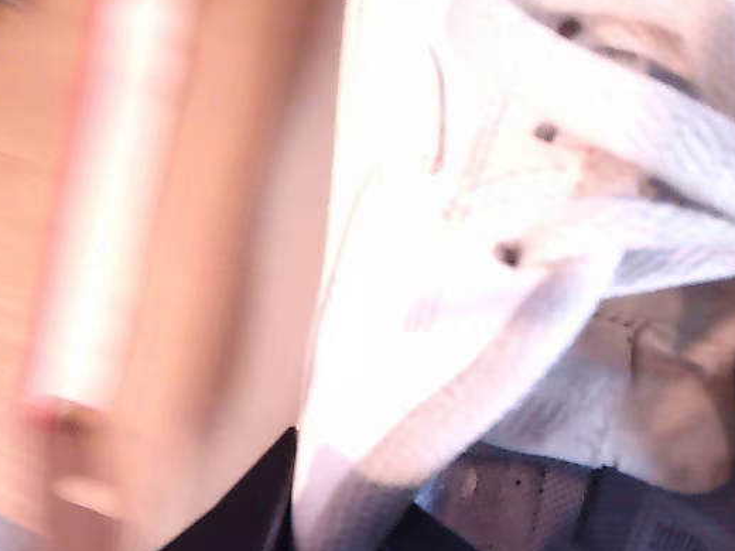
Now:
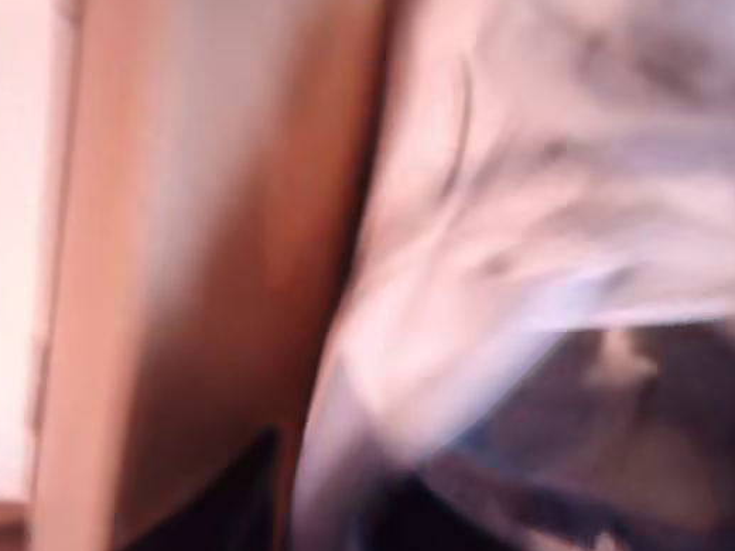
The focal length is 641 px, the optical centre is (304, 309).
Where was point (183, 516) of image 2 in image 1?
on the gripper
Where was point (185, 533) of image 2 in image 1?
on the gripper
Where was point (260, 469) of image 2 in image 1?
on the gripper
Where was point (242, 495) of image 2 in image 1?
on the gripper
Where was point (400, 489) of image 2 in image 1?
on the gripper
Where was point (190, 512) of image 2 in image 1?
on the gripper
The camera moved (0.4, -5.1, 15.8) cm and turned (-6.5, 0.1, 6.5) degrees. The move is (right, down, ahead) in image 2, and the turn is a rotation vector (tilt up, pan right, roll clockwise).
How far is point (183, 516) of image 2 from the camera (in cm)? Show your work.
Same point in image 1: it moves with the camera, so can't triangulate
Depth by eye ≈ 9.4 cm
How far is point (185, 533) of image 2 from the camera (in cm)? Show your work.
Same point in image 1: it moves with the camera, so can't triangulate
Depth by eye ≈ 8.9 cm
